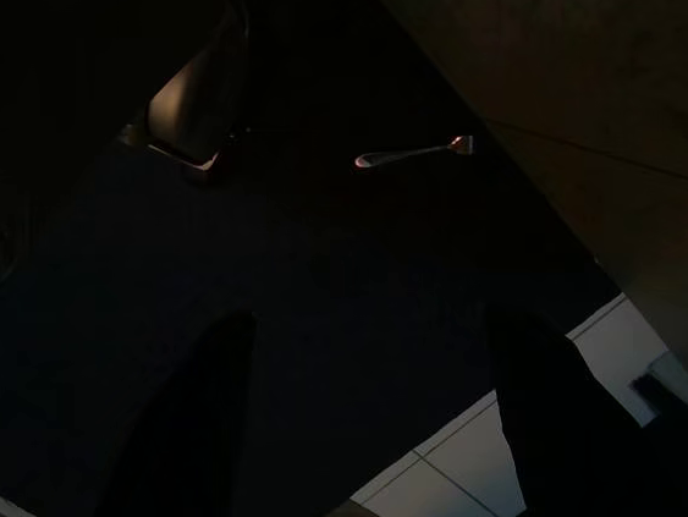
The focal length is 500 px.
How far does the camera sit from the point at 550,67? Approximately 0.289 m.
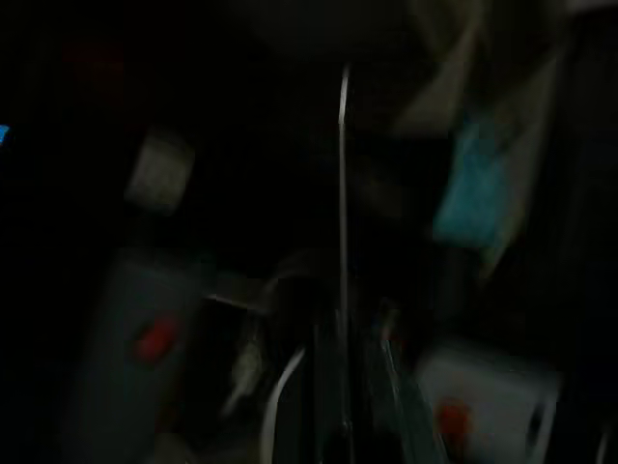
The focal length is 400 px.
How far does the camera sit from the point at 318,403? Approximately 0.081 m.
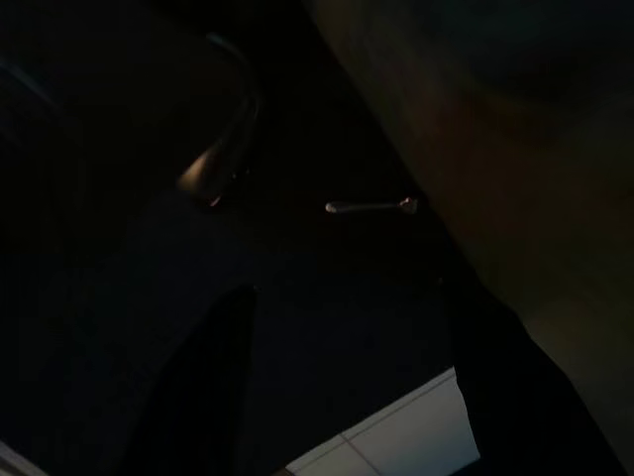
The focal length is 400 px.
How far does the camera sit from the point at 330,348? Approximately 0.723 m.
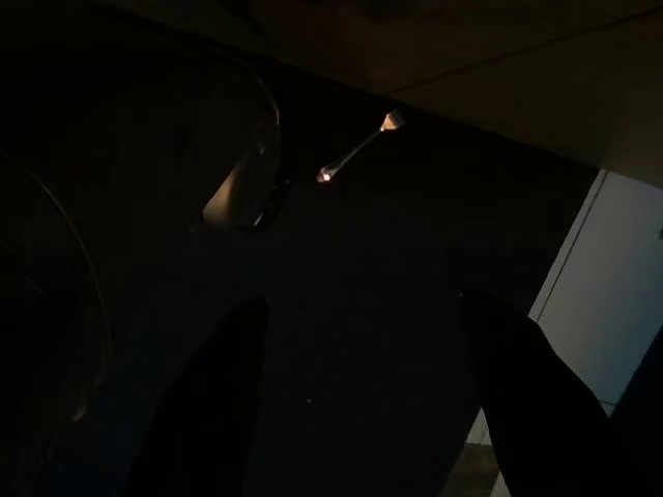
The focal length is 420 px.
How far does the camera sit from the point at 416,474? Approximately 0.766 m.
